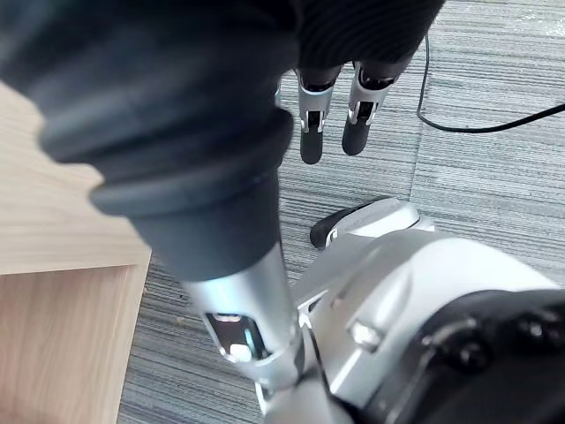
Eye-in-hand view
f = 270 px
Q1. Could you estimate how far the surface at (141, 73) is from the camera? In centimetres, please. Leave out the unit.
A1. 3.8

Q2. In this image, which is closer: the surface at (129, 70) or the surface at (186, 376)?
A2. surface at (129, 70)

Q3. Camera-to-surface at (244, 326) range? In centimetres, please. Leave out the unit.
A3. 6.9

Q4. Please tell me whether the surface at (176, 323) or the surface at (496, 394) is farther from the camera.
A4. surface at (176, 323)

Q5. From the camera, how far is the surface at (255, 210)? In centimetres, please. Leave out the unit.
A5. 5.5

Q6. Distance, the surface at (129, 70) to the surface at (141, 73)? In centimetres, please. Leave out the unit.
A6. 0.2

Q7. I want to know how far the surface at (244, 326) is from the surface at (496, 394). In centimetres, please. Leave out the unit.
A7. 6.3

